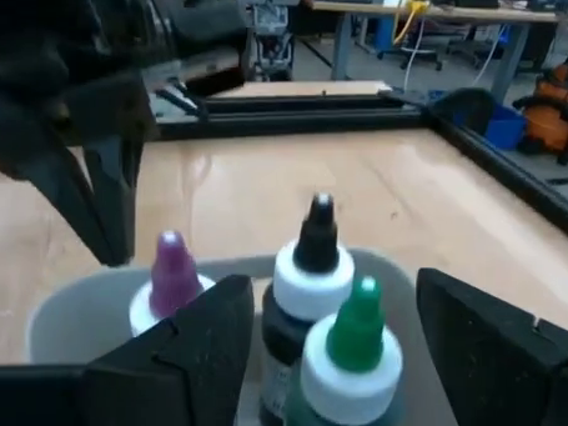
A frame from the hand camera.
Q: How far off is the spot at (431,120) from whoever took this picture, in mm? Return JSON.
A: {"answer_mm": 486}
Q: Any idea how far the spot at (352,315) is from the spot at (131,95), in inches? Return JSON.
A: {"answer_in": 5.1}
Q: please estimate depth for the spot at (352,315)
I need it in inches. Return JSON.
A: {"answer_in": 3.8}
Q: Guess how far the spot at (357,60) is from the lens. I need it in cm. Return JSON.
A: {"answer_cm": 355.3}
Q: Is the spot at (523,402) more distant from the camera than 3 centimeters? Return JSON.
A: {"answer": true}
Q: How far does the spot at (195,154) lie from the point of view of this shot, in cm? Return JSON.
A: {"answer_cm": 40.4}
